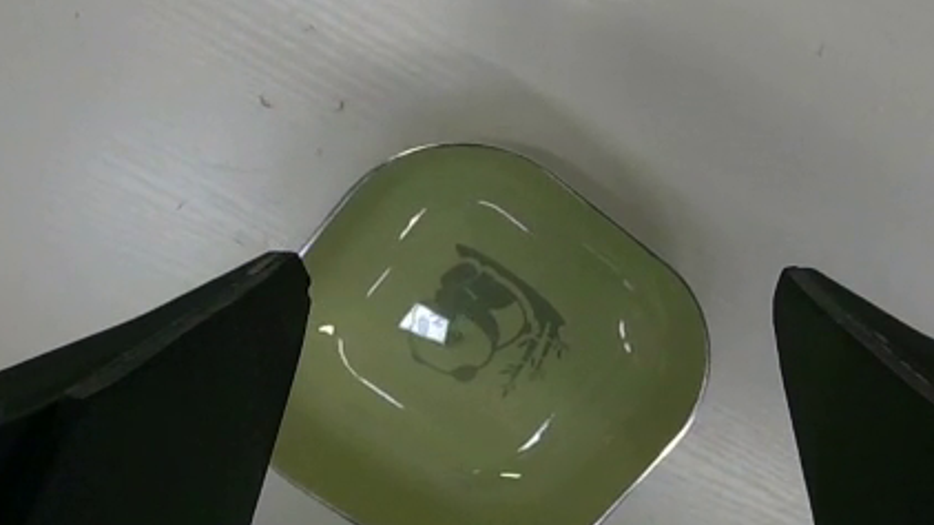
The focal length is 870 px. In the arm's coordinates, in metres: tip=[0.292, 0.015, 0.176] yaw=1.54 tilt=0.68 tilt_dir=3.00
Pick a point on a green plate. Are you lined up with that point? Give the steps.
Green plate: pixel (505, 362)
Spot straight below the gripper: (515, 134)
Offset right in the image ≈ -0.004 m
Offset up in the image ≈ -0.087 m
Image right, in the arm's axes = (cos(yaw), sin(yaw)) = (cos(1.54), sin(1.54)) = (0.031, 1.000)
Image up, in the arm's axes = (-sin(yaw), cos(yaw)) = (-1.000, 0.031)
Move = offset right × image right + offset up × image up = -0.004 × (0.031, 1.000) + (-0.087) × (-1.000, 0.031) = (0.087, -0.007) m
Goal = tip + move = (0.292, 0.015) + (0.087, -0.007) = (0.379, 0.008) m
Length of the move = √(0.087² + (-0.007)²) = 0.087 m
Lined up (within 0.02 m)? 0.087 ≥ 0.02, so no
